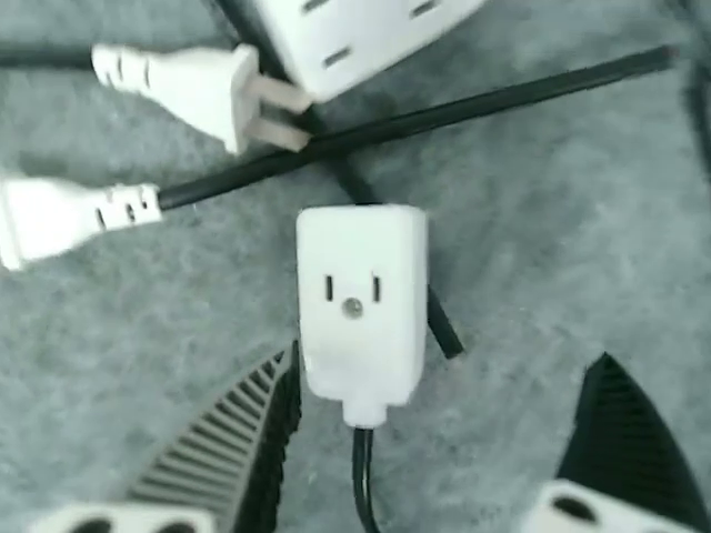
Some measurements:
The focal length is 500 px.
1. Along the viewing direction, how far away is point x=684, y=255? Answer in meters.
0.128 m
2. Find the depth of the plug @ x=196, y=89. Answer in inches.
4.3 in
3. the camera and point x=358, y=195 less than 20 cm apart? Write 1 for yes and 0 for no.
1
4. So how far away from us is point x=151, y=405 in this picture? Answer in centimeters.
14.7 cm
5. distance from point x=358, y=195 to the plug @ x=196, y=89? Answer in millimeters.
43 mm
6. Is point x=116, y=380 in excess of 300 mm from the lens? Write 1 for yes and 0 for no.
0
